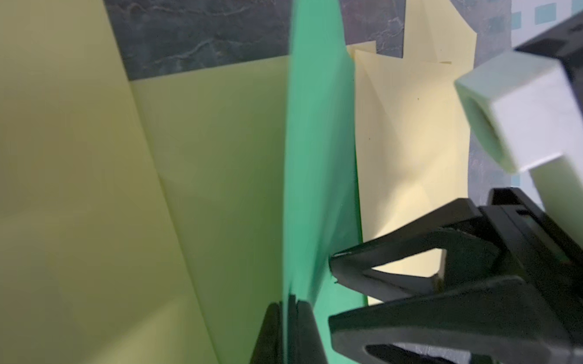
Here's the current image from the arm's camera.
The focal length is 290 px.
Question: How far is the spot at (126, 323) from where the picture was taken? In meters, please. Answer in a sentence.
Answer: Relative to the camera, the spot at (126, 323) sits at a depth of 0.095 meters.

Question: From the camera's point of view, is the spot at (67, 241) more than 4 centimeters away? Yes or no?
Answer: Yes

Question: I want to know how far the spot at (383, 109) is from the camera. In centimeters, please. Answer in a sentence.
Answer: From the lens, the spot at (383, 109) is about 20.2 centimeters away.

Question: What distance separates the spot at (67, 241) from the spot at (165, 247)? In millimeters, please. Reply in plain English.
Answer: Straight-line distance, the spot at (67, 241) to the spot at (165, 247): 29 millimeters.

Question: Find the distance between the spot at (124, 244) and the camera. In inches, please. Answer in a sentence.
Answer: Looking through the camera, the spot at (124, 244) is about 3.6 inches away.

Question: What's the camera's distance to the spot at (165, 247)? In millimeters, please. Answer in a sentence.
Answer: The spot at (165, 247) sits 101 millimeters from the camera.

